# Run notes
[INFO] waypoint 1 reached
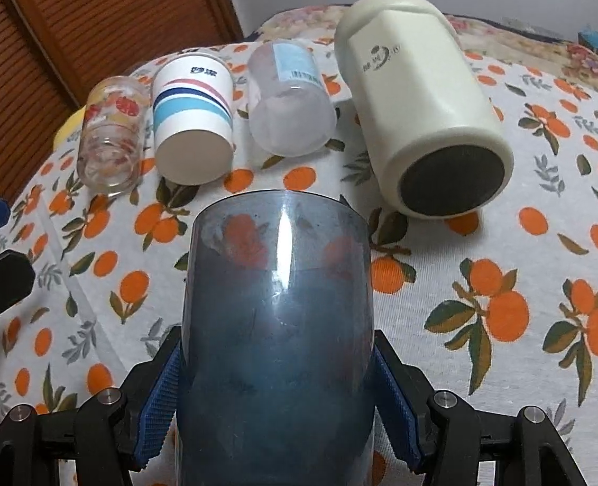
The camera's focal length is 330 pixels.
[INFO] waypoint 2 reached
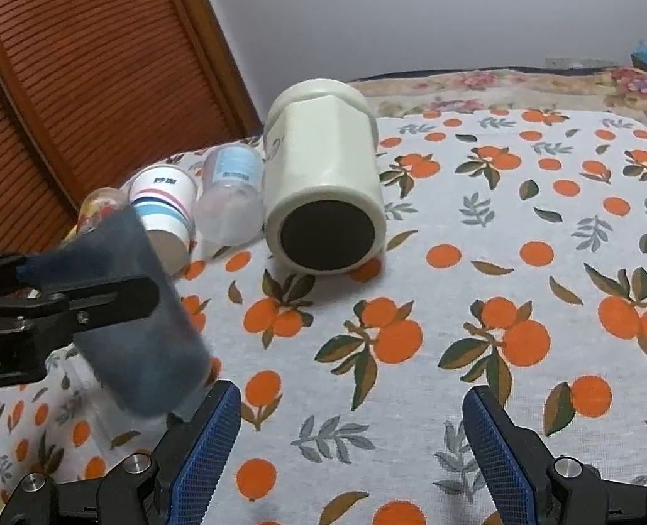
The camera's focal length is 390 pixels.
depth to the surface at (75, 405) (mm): 230
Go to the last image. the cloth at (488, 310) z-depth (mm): 187
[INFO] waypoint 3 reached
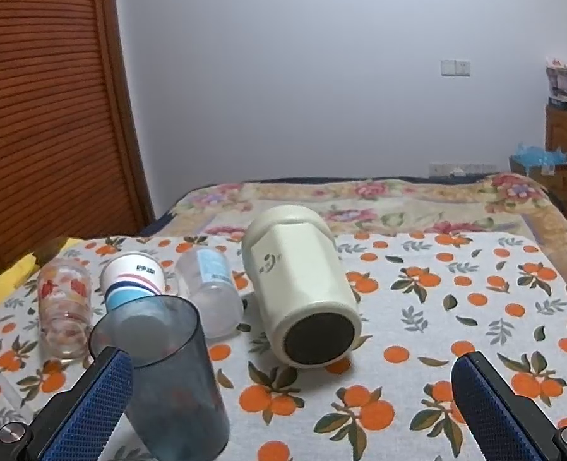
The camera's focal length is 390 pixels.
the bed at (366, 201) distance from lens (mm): 1340
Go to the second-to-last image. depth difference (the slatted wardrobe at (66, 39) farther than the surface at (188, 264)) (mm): 424
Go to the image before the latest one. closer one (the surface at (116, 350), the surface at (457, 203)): surface at (116, 350)
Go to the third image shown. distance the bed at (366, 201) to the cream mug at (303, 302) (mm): 1121
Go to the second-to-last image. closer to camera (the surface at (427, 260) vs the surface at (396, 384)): surface at (396, 384)
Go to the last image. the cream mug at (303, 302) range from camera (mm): 264
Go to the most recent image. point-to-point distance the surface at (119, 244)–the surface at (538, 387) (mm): 557
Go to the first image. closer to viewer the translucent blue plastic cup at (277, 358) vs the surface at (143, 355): translucent blue plastic cup at (277, 358)
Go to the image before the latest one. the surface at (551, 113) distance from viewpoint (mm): 318
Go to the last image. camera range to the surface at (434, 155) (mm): 2154
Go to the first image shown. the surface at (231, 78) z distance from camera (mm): 229
